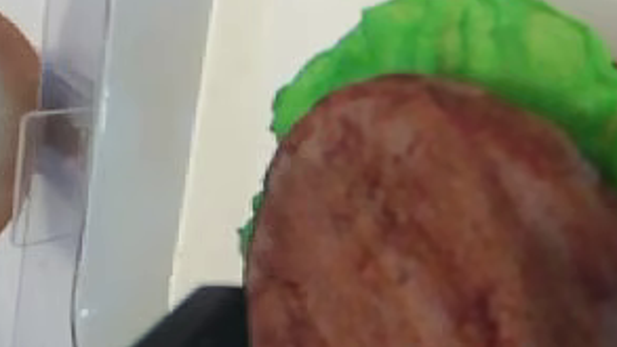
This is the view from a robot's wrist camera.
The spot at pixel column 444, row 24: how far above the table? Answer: The spot at pixel column 444, row 24 is 21 mm above the table.
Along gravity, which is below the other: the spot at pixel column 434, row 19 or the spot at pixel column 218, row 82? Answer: The one that's lower is the spot at pixel column 218, row 82.
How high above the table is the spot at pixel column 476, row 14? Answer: The spot at pixel column 476, row 14 is 21 mm above the table.
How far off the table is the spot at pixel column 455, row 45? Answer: Relative to the table, the height of the spot at pixel column 455, row 45 is 21 mm.
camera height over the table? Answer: The lens's height over the table is 165 mm.
